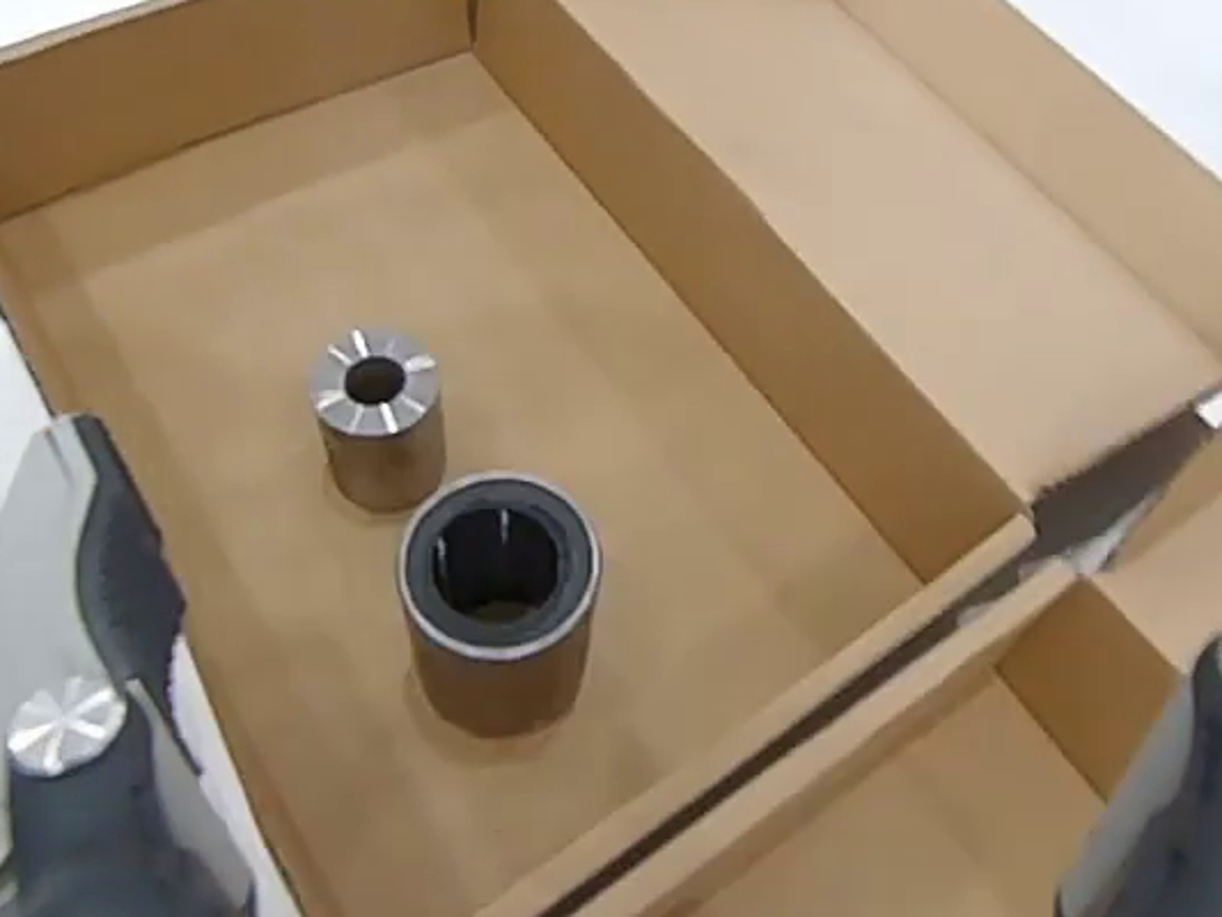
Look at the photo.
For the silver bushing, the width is 3.4 cm.
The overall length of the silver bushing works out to 5.8 cm.
